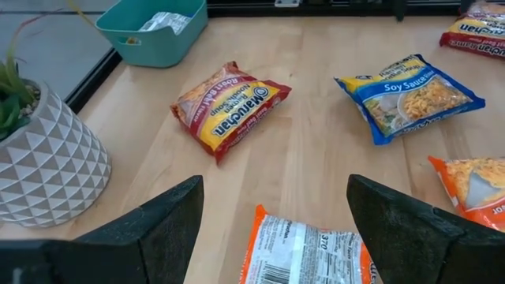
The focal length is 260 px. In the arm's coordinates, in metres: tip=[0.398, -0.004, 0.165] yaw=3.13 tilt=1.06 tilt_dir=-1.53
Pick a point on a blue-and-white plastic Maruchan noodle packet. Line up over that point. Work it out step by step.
Blue-and-white plastic Maruchan noodle packet: pixel (405, 98)
Where the gripper would land: (281, 272)
Offset right in the image ≈ 0.160 m
Offset up in the image ≈ 0.182 m
Image right, in the arm's axes = (cos(yaw), sin(yaw)) = (cos(3.13), sin(3.13)) = (-1.000, 0.012)
Image up, in the arm's axes = (-sin(yaw), cos(yaw)) = (-0.012, -1.000)
Move = offset right · image right + offset up · image up = 0.160 · (-1.000, 0.012) + 0.182 · (-0.012, -1.000) = (-0.162, -0.180) m
New position = tip + move = (0.398, -0.004) + (-0.162, -0.180) = (0.236, -0.184) m
Length of the move = √((-0.162)² + (-0.180)²) = 0.242 m
Lined up to begin with (within 0.02 m)? 0.242 ≥ 0.02, so no
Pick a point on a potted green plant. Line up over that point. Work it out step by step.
Potted green plant: pixel (55, 158)
Where the gripper would land: (281, 272)
Offset right in the image ≈ -0.214 m
Offset up in the image ≈ 0.093 m
Image right, in the arm's axes = (cos(yaw), sin(yaw)) = (cos(3.13), sin(3.13)) = (-1.000, 0.012)
Image up, in the arm's axes = (-sin(yaw), cos(yaw)) = (-0.012, -1.000)
Move = offset right · image right + offset up · image up = -0.214 · (-1.000, 0.012) + 0.093 · (-0.012, -1.000) = (0.213, -0.096) m
New position = tip + move = (0.398, -0.004) + (0.213, -0.096) = (0.611, -0.100) m
Length of the move = √(0.213² + (-0.096)²) = 0.234 m
Lined up to begin with (within 0.02 m)? 0.234 ≥ 0.02, so no
